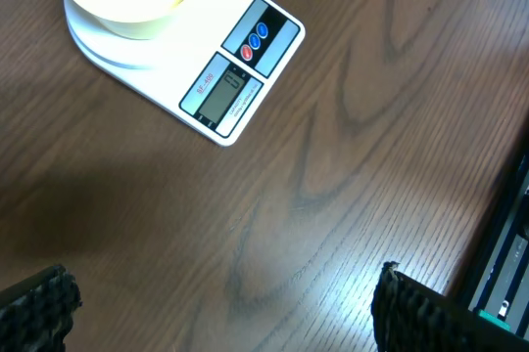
Q1. By how much, and which way, is the blue button located at <261, 27> off to the side of the gripper, in centimeters? No need to be exact. Format: JSON Count right as positive.
A1. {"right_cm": 3}

Q2. How should I move — left/right, up/down — so the gripper aims at the pale yellow bowl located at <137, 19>, in centimeters? No need to be exact. Format: JSON Count right and down as positive.
A2. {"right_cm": -7, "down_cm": -7}

Q3. The red button located at <246, 49> - right of the hand or not? Format: JSON
A3. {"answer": true}

Q4. Fingertips to the display, what's the distance, in centimeters? No need to be exact. Format: JSON
A4. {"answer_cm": 24}

Q5. Distance from the jaw tips to the scale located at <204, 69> along the approach axis, in centimeters? No need to be exact. Format: JSON
A5. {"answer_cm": 24}

Q6. What's the remaining forward stroke to the pale yellow bowl, in centimeters? No need to be exact. Format: JSON
A6. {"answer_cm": 20}

Q7. In the gripper's own frame, what is the left/right and up/down move toward the scale, in centimeters? No need to be exact. Format: JSON Positive means right and down.
A7. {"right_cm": -2, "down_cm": -3}

